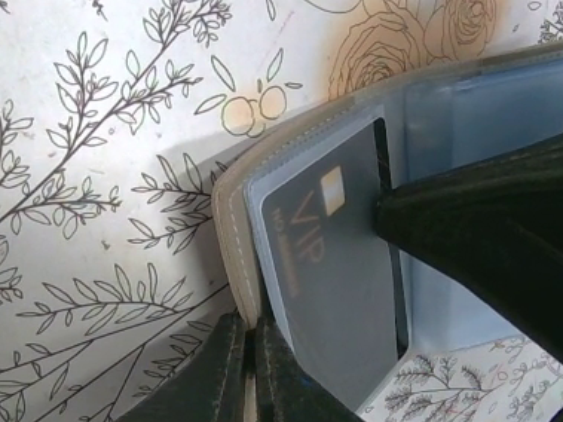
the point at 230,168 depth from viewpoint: 13.8 cm
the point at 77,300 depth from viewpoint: 12.6 cm
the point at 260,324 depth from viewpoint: 13.9 cm
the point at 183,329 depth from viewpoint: 14.6 cm
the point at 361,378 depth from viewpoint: 18.5 cm
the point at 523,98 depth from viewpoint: 17.3 cm
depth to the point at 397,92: 16.9 cm
